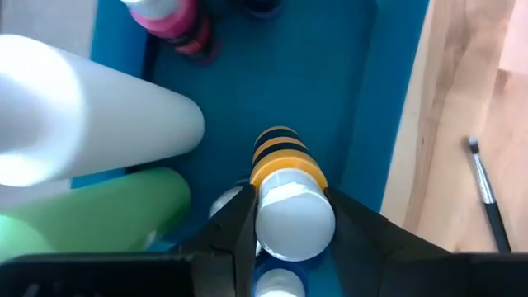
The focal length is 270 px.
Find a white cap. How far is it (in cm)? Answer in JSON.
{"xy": [295, 217], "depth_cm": 8.7}
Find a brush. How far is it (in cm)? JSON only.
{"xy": [484, 186], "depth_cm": 20.7}
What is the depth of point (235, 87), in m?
0.217
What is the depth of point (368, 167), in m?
0.176
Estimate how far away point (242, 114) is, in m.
0.218
